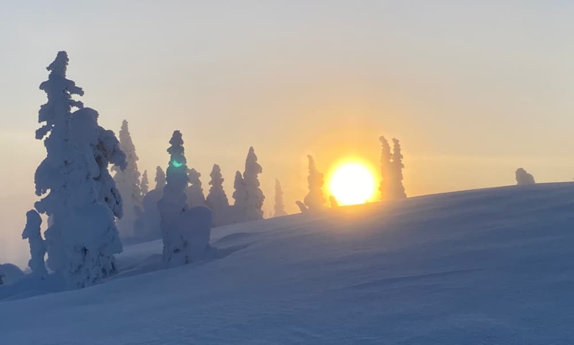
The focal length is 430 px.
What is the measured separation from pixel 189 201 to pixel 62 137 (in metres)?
30.4

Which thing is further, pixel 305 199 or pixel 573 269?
pixel 305 199

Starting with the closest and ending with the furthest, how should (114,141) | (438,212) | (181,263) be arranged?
(438,212), (181,263), (114,141)

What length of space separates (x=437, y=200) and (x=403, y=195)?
138 feet

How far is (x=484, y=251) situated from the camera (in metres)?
7.87

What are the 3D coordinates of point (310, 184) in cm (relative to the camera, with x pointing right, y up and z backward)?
(370, -183, -6738)

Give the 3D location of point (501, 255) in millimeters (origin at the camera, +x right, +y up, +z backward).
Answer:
(3688, -1423, -7438)

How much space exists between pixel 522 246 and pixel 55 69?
23.9m

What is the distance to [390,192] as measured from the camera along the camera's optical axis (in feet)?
189

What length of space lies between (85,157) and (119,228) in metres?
40.9

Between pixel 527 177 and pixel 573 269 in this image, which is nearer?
pixel 573 269

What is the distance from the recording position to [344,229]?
13000 millimetres

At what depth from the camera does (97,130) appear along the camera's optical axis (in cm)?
2322

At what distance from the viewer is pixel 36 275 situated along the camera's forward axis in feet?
83.8

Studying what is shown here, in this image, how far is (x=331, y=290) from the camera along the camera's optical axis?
705 cm

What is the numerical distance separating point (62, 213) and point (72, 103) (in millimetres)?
6060

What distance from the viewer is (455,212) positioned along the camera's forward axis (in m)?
12.3

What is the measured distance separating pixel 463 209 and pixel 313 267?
6.00m

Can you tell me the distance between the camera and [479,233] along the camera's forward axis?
9.37m

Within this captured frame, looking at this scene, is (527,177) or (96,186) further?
(527,177)

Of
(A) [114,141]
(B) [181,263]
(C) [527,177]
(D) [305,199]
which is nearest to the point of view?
(B) [181,263]

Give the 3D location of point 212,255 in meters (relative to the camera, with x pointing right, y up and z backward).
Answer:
(-3.24, -3.59, -18.91)

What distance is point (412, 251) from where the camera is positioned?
342 inches
